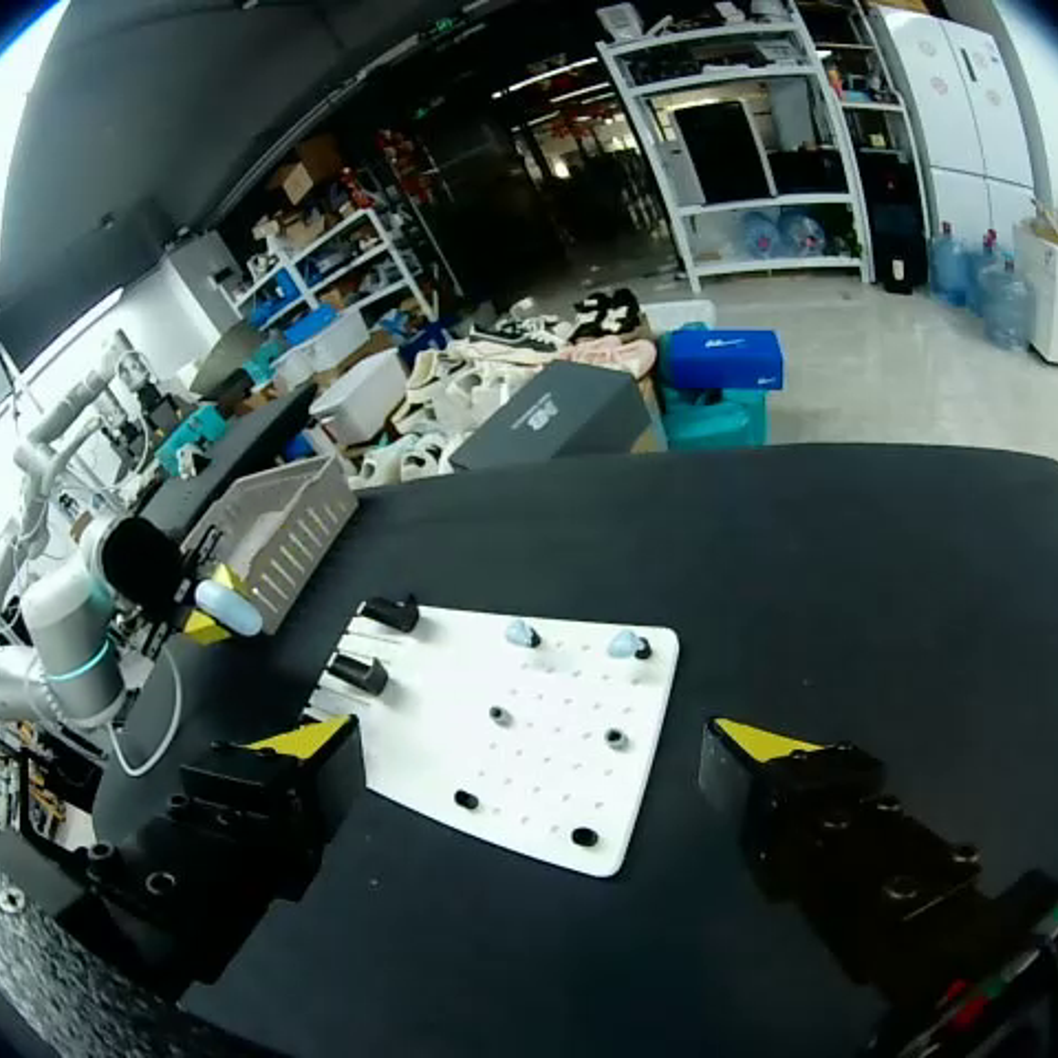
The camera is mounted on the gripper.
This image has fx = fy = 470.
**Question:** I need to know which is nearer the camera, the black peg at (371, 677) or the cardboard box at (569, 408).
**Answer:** black peg

